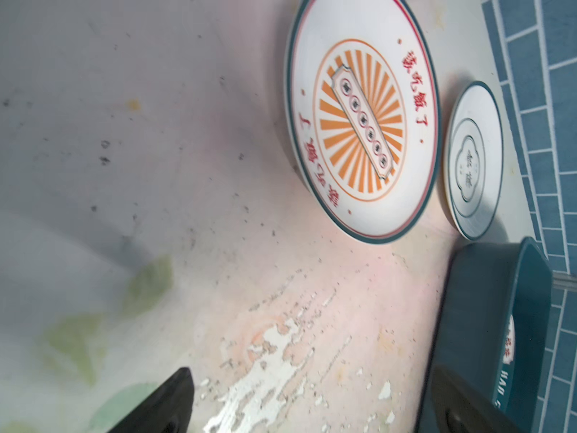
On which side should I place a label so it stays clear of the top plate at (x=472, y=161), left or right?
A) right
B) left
B) left
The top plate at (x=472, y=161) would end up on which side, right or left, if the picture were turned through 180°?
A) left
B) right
A) left
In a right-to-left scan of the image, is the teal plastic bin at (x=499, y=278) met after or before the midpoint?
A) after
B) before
B) before
